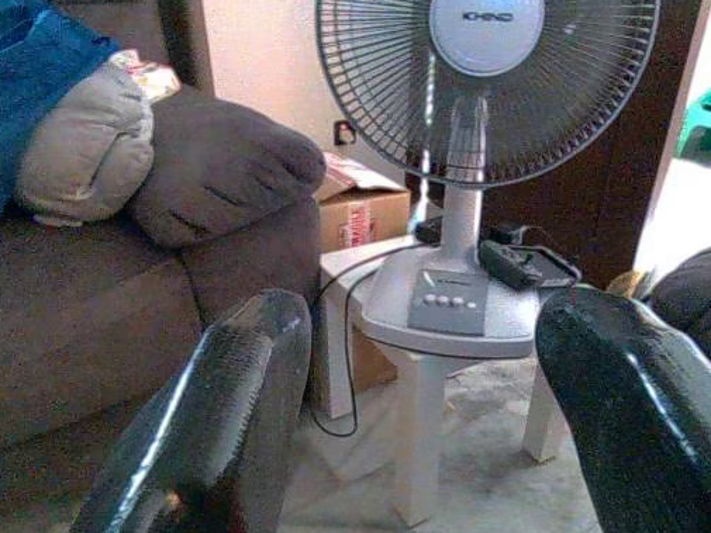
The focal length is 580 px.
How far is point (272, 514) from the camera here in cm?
7.7

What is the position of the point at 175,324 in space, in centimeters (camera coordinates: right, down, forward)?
(-26.3, 8.5, 84.3)

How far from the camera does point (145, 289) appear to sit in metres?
0.805

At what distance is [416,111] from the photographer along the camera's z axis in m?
0.636

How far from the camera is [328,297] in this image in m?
0.972

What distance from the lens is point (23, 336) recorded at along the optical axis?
722 millimetres

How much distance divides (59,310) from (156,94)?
1.710ft

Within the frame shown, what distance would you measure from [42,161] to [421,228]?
0.618 m

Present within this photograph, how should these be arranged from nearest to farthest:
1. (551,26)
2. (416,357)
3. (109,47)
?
1. (551,26)
2. (416,357)
3. (109,47)

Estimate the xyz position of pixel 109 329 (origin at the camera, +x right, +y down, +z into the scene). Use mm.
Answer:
(-331, 85, 777)

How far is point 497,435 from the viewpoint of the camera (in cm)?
107.5

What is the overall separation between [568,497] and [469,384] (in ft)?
1.076

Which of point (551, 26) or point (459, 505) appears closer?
point (551, 26)

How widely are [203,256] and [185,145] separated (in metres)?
0.170

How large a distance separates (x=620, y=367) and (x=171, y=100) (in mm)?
1113

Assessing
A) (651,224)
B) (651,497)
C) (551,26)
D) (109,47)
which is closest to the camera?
(651,497)

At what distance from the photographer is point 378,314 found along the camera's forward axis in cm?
77.6

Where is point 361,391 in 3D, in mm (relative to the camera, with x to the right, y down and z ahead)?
(13, 260, 1171)

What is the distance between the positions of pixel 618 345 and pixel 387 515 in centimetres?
93.9

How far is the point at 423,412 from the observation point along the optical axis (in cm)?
80.1

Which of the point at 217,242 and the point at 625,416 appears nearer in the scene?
the point at 625,416

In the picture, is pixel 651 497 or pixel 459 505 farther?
pixel 459 505

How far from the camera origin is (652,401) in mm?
64
